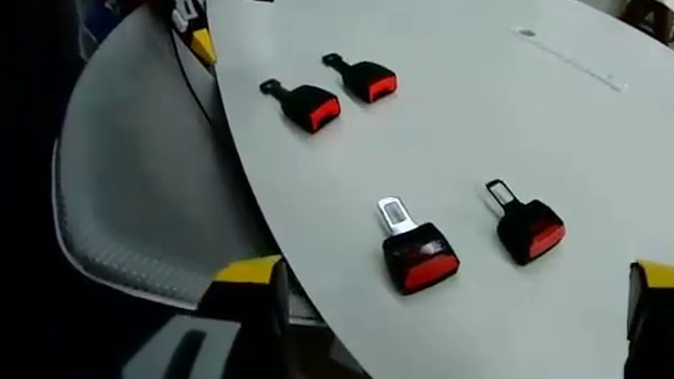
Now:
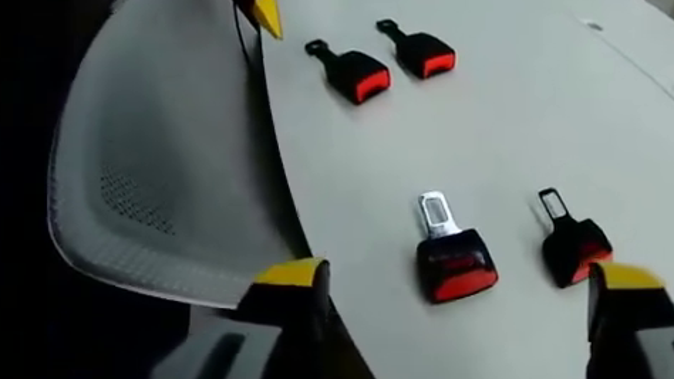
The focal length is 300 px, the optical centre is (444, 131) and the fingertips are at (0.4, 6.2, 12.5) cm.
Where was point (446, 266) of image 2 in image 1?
[410, 258]
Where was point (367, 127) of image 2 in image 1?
[324, 151]
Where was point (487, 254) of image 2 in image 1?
[445, 243]
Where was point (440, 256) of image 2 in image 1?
[403, 250]
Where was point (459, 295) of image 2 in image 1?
[427, 284]
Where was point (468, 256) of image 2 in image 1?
[428, 246]
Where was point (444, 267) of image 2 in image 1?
[409, 259]
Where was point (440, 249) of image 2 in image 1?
[402, 244]
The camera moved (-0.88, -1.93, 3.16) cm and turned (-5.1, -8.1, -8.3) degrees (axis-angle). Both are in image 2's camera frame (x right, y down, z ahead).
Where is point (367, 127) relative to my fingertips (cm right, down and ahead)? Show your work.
Match in image 1: (324, 151)
Lens distortion: small
With the camera's turn undone = (324, 151) rotated by (5.1, 8.1, 8.3) degrees = (371, 110)
Shift in y = 110 − 127 = -17 px
Pixels from centre = 110 − 131 = -21 px
Depth = (focal length × move down − pixels from centre × move ahead) ÷ shift = (300 × (-1.93) − (-21) × 3.16) ÷ (-17) = (-579 − (-66.36)) ÷ (-17) = -512.64 ÷ (-17) = 30.2 cm
Right of the camera = (x − centre x) × depth ÷ focal length = (367 − 444) × 30.2 ÷ 300 = -7.8 cm
Down from the camera = (y − centre y) × depth ÷ focal length = (127 − 131) × 30.2 ÷ 300 = -0.4 cm
From the fingertips = (right, down, depth) − fingertips = (-7.8, -0.4, 30.2) − (0.4, 6.2, 12.5) = (-8.2, -6.6, 17.7) cm
Is that point where the fingertips would close? no
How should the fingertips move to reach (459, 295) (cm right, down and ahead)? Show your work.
Match in image 1: (427, 284)
Lens distortion: too large to triangulate
Estimated depth ≈ 18.7 cm
Right of the camera ≈ 1.1 cm
Down from the camera ≈ 11.6 cm
From the fingertips = (right, down, depth) − fingertips = (1.1, 11.6, 18.7) − (0.4, 6.2, 12.5) = (0.7, 5.4, 6.2) cm
Is that point where the fingertips would close? no
